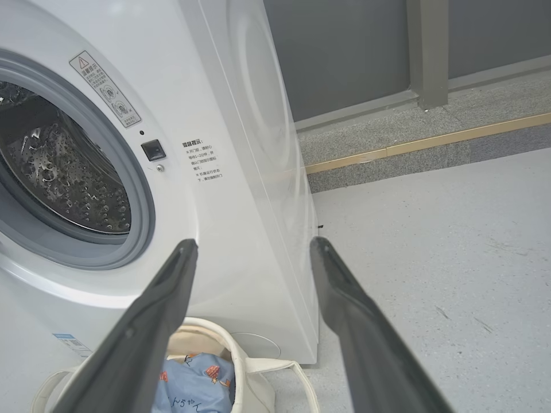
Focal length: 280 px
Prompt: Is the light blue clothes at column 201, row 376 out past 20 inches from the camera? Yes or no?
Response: no

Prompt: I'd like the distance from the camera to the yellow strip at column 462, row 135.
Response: 37.7 inches

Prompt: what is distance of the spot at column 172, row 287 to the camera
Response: 3.3 inches

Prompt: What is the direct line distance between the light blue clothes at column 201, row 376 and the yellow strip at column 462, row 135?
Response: 40.4 inches

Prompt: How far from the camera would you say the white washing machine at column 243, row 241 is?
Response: 14.7 inches

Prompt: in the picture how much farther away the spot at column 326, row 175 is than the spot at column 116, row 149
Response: 29.1 inches

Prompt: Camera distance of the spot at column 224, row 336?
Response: 16.4 inches

